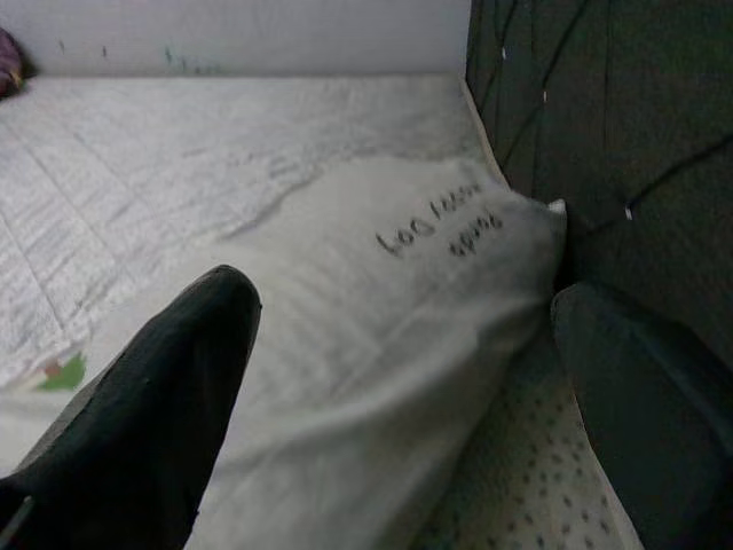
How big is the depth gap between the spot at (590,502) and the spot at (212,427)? From the camera, the spot at (590,502) is more distant than the spot at (212,427) by 12.1 in.
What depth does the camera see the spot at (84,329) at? In camera coordinates, the spot at (84,329) has a depth of 22.2 in.
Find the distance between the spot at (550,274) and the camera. In this image, the depth of the spot at (550,274) is roughly 19.3 in.
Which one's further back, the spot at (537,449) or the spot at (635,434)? Of the spot at (537,449) and the spot at (635,434), the more distant from the viewpoint is the spot at (537,449).
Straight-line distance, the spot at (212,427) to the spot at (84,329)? Between the spot at (212,427) and the spot at (84,329), the distance is 22.8 in.
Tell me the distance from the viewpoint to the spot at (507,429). From where the picture was taken, the spot at (507,429) is about 17.4 in away.
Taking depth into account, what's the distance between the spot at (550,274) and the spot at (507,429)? In the real scene, the spot at (550,274) and the spot at (507,429) are separated by 6.5 in, point to point.
